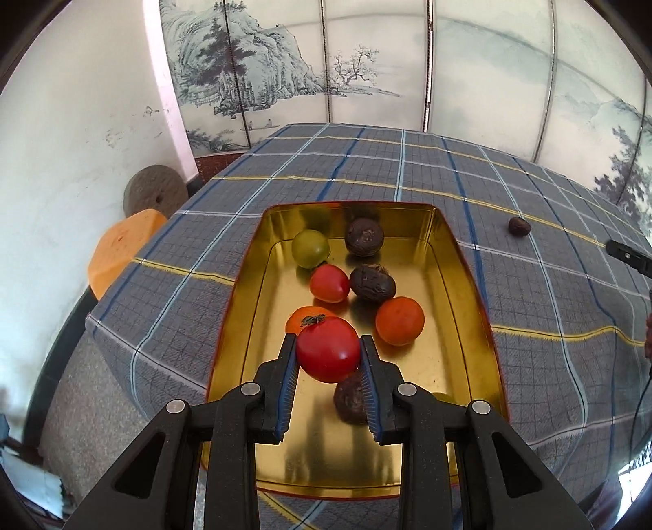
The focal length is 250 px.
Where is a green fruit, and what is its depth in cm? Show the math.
Position in the image: (310, 248)
Edges: (293, 259), (326, 237)
Span in pixels = √((326 − 293)² + (259 − 237)²) = 40 px
True span ≈ 3.7 cm
Distance from the camera = focal length × true span / span in pixels = 250 × 3.7 / 40 = 23.1 cm
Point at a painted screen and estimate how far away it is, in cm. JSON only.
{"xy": [367, 61], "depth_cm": 73.5}
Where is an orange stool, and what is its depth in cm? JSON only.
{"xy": [118, 253], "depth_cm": 56.7}
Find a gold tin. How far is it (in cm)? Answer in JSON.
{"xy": [465, 294], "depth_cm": 17.7}
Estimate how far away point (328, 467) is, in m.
0.13
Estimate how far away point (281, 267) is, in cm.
25.5
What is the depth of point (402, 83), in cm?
72.4
